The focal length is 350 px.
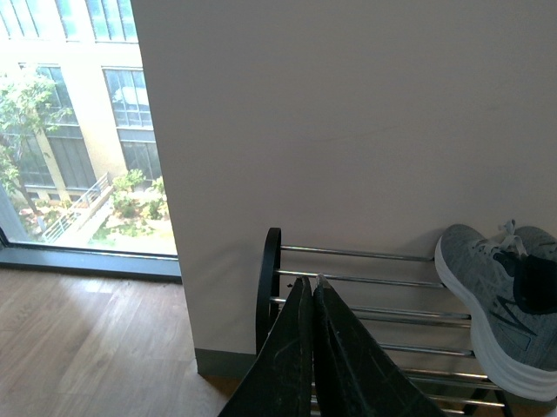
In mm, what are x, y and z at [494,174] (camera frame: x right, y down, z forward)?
(311, -56, 495)

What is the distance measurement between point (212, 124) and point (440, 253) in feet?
1.220

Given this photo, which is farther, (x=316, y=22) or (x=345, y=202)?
(x=345, y=202)

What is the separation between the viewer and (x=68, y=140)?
1085 mm

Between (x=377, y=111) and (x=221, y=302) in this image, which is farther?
(x=221, y=302)

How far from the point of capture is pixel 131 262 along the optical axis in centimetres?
130.4

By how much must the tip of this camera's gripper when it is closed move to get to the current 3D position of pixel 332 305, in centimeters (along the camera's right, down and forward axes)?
(0.4, 0.1, -1.9)

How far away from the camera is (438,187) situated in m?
0.516

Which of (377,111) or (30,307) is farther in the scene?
(30,307)

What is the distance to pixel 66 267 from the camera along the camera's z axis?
127.2 centimetres

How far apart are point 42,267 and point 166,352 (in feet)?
2.188

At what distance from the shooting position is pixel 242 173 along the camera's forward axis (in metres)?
0.550

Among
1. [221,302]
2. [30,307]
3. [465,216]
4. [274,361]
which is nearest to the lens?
[274,361]

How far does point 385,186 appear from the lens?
1.725 feet

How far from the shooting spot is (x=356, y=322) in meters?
0.077

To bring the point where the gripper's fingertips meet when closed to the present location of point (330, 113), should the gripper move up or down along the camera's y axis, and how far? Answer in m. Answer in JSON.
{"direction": "up", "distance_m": 0.161}

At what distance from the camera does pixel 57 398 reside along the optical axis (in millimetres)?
843

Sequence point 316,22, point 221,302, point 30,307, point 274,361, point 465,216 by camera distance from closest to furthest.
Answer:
point 274,361
point 316,22
point 465,216
point 221,302
point 30,307

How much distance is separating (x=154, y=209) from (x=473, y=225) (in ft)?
3.242

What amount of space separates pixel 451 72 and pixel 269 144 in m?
0.258

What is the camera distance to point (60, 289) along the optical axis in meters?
1.198

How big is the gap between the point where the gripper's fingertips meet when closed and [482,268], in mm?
360

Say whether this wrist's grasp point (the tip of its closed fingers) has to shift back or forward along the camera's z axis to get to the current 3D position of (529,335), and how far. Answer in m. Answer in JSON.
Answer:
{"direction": "forward", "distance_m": 0.202}

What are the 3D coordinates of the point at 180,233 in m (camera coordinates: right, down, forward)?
(-0.176, 0.036, 0.627)

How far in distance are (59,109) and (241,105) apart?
807mm

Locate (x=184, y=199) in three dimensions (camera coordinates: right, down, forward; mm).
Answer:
(-160, -24, 590)

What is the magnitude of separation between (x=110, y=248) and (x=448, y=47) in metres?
1.295
